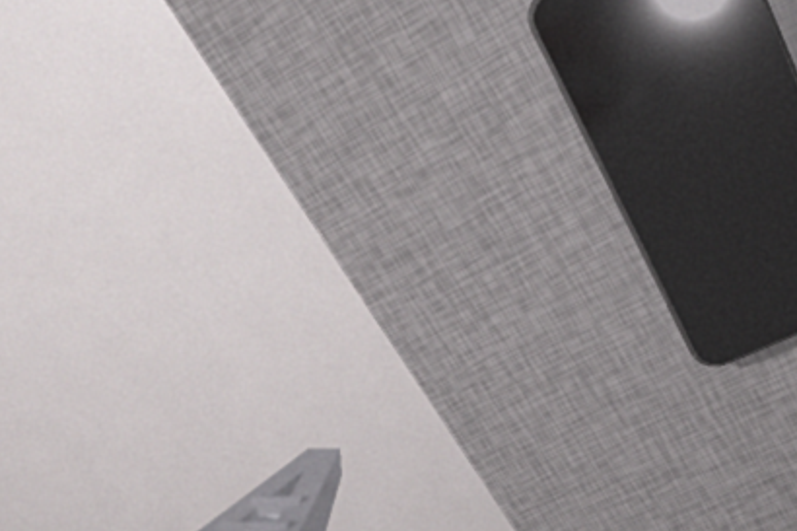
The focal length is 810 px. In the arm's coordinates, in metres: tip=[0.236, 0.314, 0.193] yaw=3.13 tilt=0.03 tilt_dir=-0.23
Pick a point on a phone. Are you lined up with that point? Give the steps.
Phone: pixel (706, 137)
Going straight down, the gripper lands at: (572, 173)
Error right in the image ≈ 0.044 m
Error up in the image ≈ 0.016 m
Image right, in the arm's axes = (cos(yaw), sin(yaw)) = (cos(3.13), sin(3.13)) = (-1.000, 0.012)
Image up, in the arm's axes = (-sin(yaw), cos(yaw)) = (-0.012, -1.000)
Move = error right · image right + error up · image up = 0.044 · (-1.000, 0.012) + 0.016 · (-0.012, -1.000) = (-0.044, -0.015) m
Goal = tip + move = (0.236, 0.314) + (-0.044, -0.015) = (0.192, 0.299) m
Length of the move = √((-0.044)² + (-0.015)²) = 0.046 m
Lined up (within 0.02 m)? 0.046 ≥ 0.02, so no
